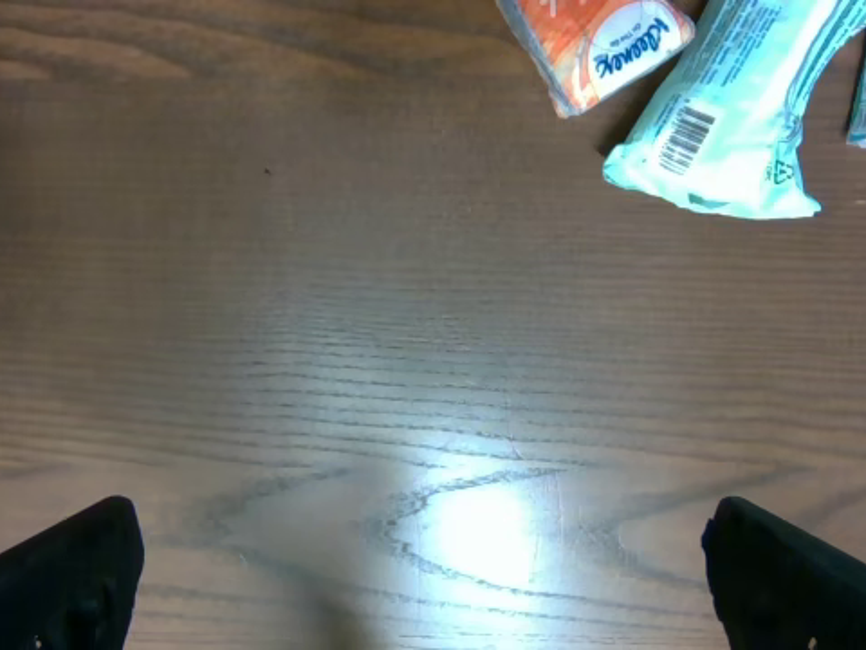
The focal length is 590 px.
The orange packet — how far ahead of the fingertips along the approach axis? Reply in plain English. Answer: About 0.160 metres along the axis.
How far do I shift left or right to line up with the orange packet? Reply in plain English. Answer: 0.064 metres to the right.
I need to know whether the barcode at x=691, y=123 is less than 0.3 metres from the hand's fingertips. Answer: Yes.
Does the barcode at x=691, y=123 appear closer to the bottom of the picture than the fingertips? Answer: No.
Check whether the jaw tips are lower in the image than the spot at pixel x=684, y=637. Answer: No.
